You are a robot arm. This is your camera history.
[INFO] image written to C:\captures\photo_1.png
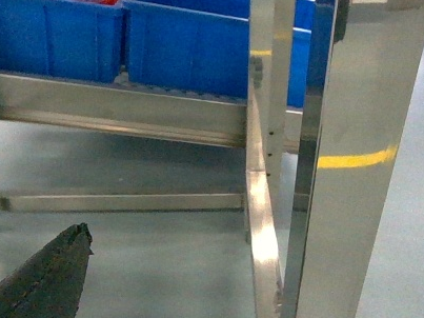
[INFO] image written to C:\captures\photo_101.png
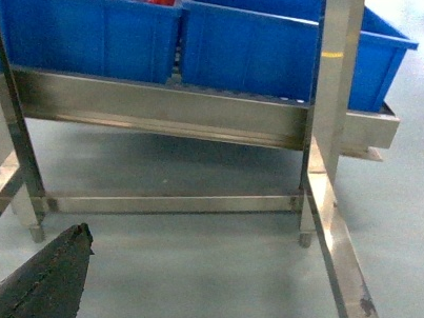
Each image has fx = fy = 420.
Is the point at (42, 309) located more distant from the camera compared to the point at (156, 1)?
no

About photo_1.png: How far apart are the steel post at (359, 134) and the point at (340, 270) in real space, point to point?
92mm

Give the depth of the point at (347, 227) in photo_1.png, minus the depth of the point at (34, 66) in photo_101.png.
-639mm

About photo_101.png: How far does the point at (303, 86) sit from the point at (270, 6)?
345mm

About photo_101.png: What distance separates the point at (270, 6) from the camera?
1125mm

